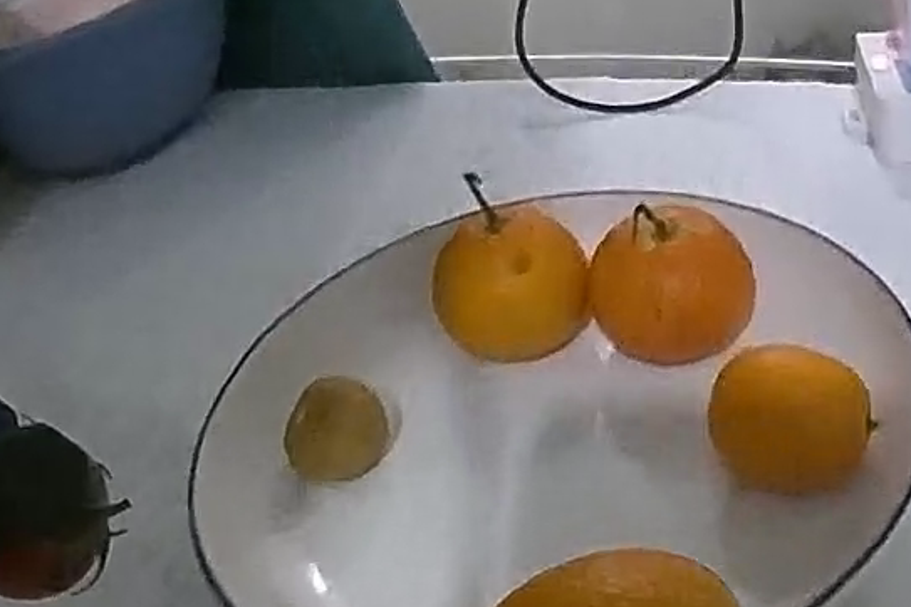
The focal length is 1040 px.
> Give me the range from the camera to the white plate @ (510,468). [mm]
258
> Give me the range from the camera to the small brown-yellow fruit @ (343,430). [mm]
251
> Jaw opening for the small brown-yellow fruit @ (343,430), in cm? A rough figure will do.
3
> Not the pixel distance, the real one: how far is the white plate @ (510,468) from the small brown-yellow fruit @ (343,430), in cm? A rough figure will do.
4
